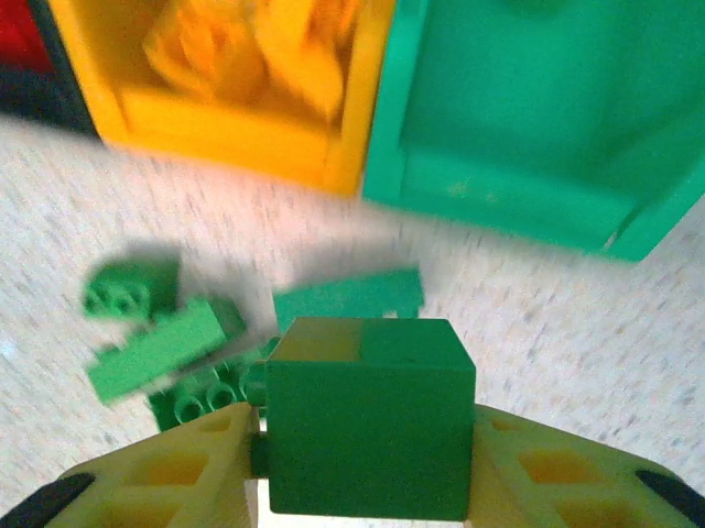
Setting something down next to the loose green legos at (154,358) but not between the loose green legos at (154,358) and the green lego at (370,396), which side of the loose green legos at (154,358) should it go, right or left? left
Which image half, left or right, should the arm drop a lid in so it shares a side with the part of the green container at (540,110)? right
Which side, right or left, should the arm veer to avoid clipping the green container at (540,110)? left
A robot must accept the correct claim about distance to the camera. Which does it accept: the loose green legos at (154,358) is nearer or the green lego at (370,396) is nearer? the green lego is nearer
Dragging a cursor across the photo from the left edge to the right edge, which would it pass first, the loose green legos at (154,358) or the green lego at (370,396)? the loose green legos
